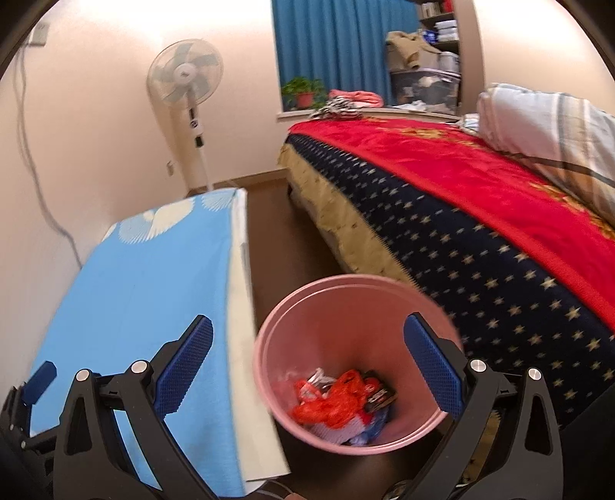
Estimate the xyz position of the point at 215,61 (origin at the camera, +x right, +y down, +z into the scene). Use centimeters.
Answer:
(-51.3, -107.4, 92.9)

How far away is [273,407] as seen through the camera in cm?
19.4

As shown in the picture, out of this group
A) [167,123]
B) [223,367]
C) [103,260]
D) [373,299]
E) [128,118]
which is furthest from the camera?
[167,123]

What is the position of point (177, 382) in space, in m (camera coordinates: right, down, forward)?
(-0.048, 0.048, 0.068)

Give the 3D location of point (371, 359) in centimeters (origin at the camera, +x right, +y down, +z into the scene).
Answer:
(12.4, 20.4, 41.0)

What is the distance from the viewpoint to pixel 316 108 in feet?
4.972

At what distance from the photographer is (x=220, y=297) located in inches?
12.28

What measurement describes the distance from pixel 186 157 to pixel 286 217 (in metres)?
0.896

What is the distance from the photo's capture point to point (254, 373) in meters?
0.224

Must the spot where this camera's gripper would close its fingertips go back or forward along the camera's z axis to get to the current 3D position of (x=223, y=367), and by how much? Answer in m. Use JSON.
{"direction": "forward", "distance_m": 0.088}

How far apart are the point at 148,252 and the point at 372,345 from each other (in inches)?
19.81

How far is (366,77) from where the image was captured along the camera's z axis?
1.910 m

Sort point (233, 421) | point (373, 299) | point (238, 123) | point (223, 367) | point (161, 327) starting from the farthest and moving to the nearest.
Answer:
point (238, 123)
point (373, 299)
point (161, 327)
point (223, 367)
point (233, 421)

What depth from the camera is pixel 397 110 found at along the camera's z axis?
161.9cm

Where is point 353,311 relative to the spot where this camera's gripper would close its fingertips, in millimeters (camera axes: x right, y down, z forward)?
(73, 56, 234)

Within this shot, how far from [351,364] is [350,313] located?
150 mm

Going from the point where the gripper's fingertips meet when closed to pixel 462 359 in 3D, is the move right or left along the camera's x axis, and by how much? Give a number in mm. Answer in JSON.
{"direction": "right", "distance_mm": 56}

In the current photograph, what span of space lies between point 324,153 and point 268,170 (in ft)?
3.874

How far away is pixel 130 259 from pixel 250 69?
147.4cm

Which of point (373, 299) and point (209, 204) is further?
point (209, 204)

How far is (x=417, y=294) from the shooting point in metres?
0.307

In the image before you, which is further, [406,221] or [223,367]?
[406,221]

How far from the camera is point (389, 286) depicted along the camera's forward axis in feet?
1.103

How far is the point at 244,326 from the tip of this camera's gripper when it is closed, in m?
0.172

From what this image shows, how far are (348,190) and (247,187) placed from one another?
1.371 metres

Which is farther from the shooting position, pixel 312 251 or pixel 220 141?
pixel 220 141

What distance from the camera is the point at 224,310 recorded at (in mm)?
286
